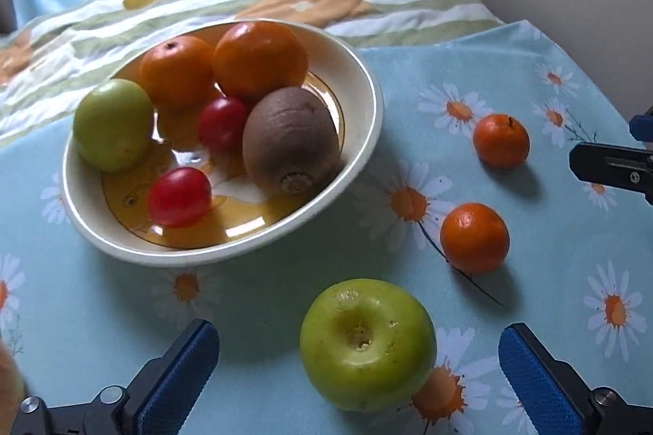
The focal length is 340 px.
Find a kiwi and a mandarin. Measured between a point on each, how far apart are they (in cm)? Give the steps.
Kiwi: pixel (290, 139), depth: about 15.2 cm
Mandarin: pixel (259, 57), depth: about 16.9 cm
Offset across the image: about 6.0 cm
Depth offset = 16.9 - 15.2 = 1.7 cm
Straight-line distance = sqrt(offset across the image^2 + depth offset^2) = sqrt(6.0^2 + 1.7^2) = 6.2 cm
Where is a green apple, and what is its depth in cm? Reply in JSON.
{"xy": [367, 344], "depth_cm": 11.2}
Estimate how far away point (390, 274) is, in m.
0.170
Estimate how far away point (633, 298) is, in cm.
17.6
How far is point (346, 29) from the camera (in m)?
0.586
